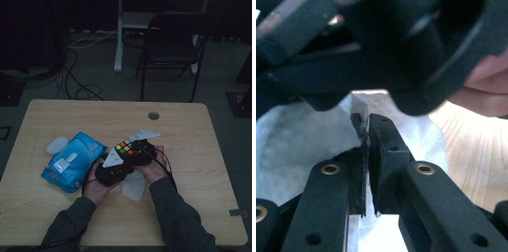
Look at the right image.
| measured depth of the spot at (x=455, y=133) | 23 centimetres |
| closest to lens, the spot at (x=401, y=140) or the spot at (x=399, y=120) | the spot at (x=401, y=140) |
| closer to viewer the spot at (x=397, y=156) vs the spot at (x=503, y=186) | the spot at (x=397, y=156) |
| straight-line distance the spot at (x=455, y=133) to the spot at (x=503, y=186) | 6 centimetres |
